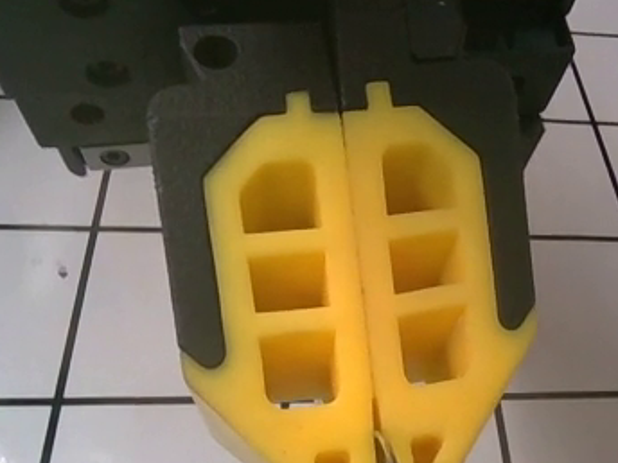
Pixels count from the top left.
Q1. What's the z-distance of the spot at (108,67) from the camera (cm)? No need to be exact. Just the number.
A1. 12

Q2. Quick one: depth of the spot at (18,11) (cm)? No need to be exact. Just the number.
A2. 11

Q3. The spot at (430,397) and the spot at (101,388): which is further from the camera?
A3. spot at (101,388)

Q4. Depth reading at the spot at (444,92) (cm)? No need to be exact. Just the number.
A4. 10

